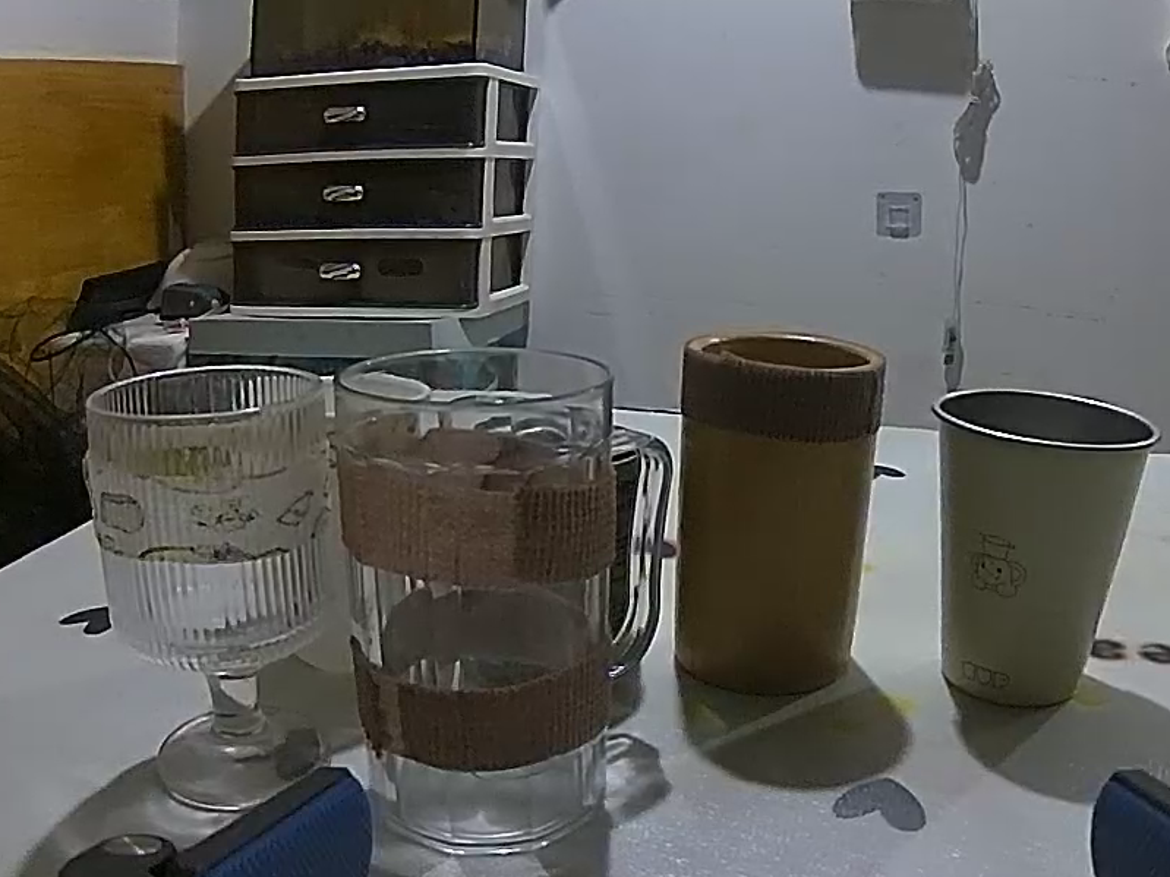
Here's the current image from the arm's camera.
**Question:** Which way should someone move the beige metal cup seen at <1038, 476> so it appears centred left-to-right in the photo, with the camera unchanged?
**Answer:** left

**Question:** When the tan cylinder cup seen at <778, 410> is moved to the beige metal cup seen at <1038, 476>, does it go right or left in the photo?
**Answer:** right

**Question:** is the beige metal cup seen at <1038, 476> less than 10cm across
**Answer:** Yes.

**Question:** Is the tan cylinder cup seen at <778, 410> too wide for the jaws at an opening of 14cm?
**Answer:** No.

